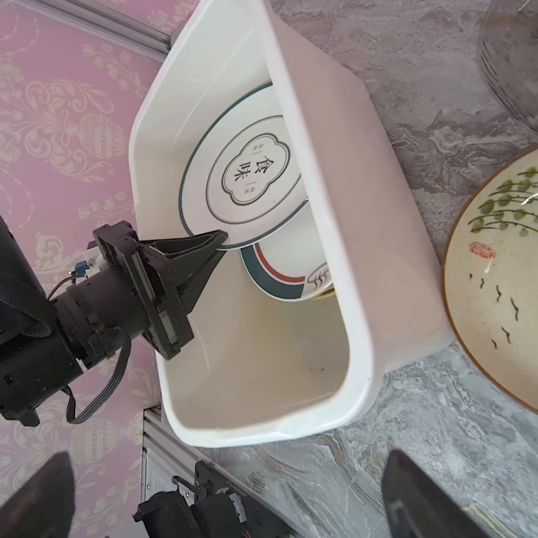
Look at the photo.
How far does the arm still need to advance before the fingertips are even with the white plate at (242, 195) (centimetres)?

Approx. 28.6 centimetres.

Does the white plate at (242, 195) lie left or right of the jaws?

The white plate at (242, 195)? right.

